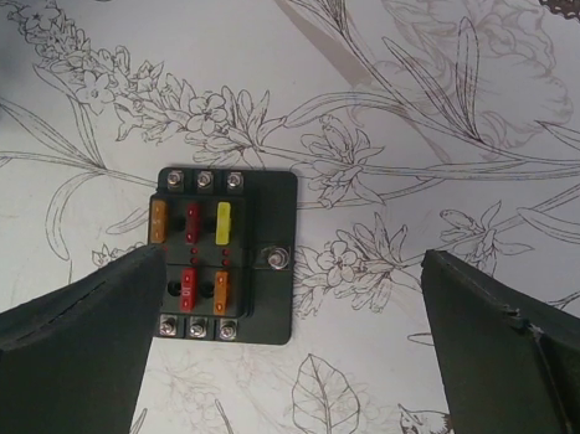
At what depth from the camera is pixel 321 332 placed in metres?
0.24

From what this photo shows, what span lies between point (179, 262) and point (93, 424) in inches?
5.18

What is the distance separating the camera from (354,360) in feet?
0.79

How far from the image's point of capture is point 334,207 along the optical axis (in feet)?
0.80

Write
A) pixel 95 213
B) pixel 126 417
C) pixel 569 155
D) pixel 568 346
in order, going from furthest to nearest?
pixel 95 213, pixel 569 155, pixel 126 417, pixel 568 346

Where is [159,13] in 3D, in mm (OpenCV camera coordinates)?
(-69, -108, 254)

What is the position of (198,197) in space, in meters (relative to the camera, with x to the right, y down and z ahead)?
(-0.043, -0.009, 0.230)

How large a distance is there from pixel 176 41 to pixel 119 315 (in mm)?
182

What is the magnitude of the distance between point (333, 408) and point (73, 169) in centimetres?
18.1

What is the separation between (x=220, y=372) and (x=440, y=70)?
7.39 inches

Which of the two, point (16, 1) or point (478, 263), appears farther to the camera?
point (16, 1)

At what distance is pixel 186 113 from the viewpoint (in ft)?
0.83

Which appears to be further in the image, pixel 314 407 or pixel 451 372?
pixel 314 407

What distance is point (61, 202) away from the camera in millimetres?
257

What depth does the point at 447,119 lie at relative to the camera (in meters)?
0.24

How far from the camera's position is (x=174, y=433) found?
249mm

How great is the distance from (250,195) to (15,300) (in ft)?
0.45

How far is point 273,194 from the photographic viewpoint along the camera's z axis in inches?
9.57

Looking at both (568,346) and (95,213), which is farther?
(95,213)

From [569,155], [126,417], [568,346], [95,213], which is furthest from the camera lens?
[95,213]

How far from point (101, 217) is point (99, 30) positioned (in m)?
0.10

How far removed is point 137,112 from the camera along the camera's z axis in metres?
0.25

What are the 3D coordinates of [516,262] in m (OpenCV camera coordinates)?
(0.110, 0.022, 0.235)
